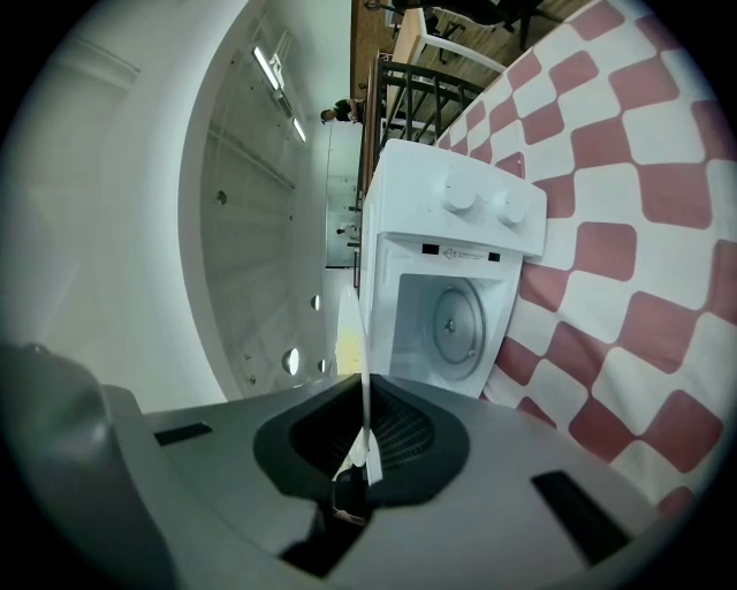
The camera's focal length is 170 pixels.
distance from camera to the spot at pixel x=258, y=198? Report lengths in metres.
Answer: 3.483 m
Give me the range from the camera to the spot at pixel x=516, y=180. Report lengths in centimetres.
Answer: 15.5 cm
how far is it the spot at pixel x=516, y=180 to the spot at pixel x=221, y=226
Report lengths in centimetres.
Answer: 381.2 cm
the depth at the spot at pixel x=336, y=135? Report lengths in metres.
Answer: 4.461 m
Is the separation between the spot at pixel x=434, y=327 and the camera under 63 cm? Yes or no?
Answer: Yes
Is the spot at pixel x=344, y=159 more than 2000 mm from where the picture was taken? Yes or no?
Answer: Yes
